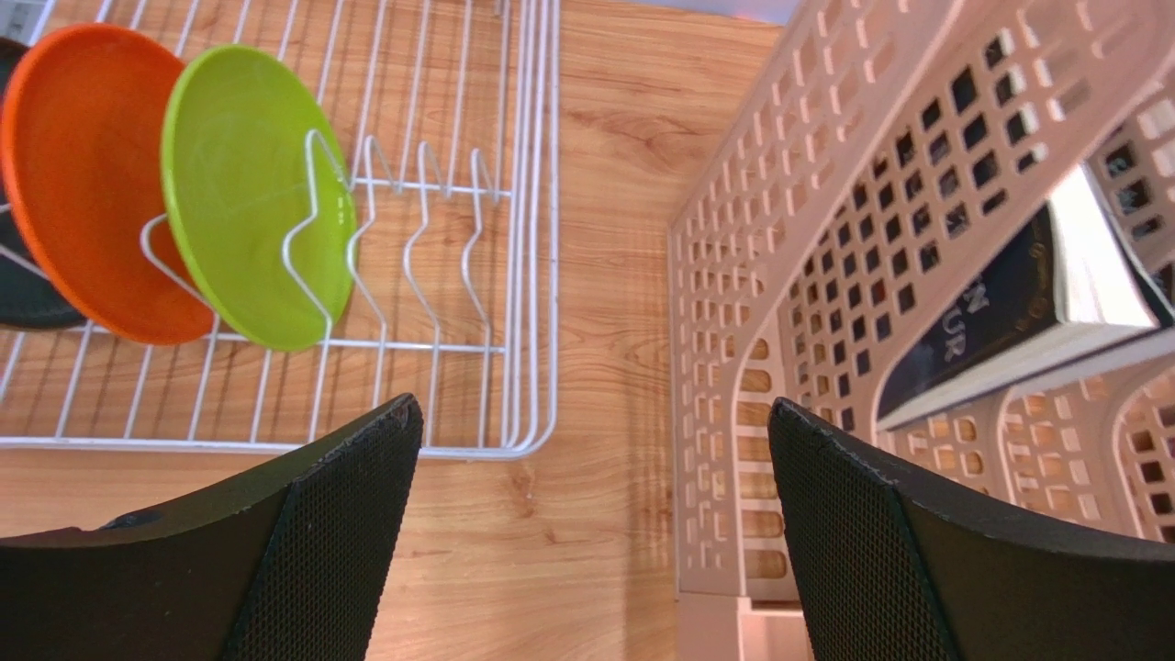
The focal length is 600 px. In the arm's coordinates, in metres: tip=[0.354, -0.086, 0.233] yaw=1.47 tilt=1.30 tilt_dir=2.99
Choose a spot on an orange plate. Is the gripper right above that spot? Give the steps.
Orange plate: at (95, 74)
Spot straight below the gripper: (520, 520)
Gap right in the image ≈ -0.212 m
Gap up in the image ≈ 0.169 m
Image right, in the arm's axes = (cos(yaw), sin(yaw)) = (cos(1.47), sin(1.47)) = (0.101, 0.995)
Image up, in the arm's axes = (-sin(yaw), cos(yaw)) = (-0.995, 0.101)
Move = gap right × image right + gap up × image up = -0.212 × (0.101, 0.995) + 0.169 × (-0.995, 0.101) = (-0.190, -0.194) m
New position = tip + move = (0.354, -0.086) + (-0.190, -0.194) = (0.164, -0.280) m
Distance to move = √((-0.190)² + (-0.194)²) = 0.272 m
Lined up (within 0.02 m)? 0.272 ≥ 0.02, so no
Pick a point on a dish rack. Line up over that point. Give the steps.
Dish rack: at (430, 74)
Spot straight below the gripper: (520, 520)
Gap right in the image ≈ -0.092 m
Gap up in the image ≈ 0.320 m
Image right, in the arm's axes = (cos(yaw), sin(yaw)) = (cos(1.47), sin(1.47)) = (0.101, 0.995)
Image up, in the arm's axes = (-sin(yaw), cos(yaw)) = (-0.995, 0.101)
Move = gap right × image right + gap up × image up = -0.092 × (0.101, 0.995) + 0.320 × (-0.995, 0.101) = (-0.328, -0.059) m
New position = tip + move = (0.354, -0.086) + (-0.328, -0.059) = (0.026, -0.145) m
Distance to move = √((-0.328)² + (-0.059)²) = 0.333 m
Lined up before moving (within 0.02 m)? 0.333 ≥ 0.02, so no
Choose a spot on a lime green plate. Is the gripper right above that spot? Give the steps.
Lime green plate: at (242, 117)
Spot straight below the gripper: (520, 520)
Gap right in the image ≈ -0.153 m
Gap up in the image ≈ 0.163 m
Image right, in the arm's axes = (cos(yaw), sin(yaw)) = (cos(1.47), sin(1.47)) = (0.101, 0.995)
Image up, in the arm's axes = (-sin(yaw), cos(yaw)) = (-0.995, 0.101)
Move = gap right × image right + gap up × image up = -0.153 × (0.101, 0.995) + 0.163 × (-0.995, 0.101) = (-0.178, -0.136) m
New position = tip + move = (0.354, -0.086) + (-0.178, -0.136) = (0.176, -0.222) m
Distance to move = √((-0.178)² + (-0.136)²) = 0.224 m
Lined up (within 0.02 m)? 0.224 ≥ 0.02, so no
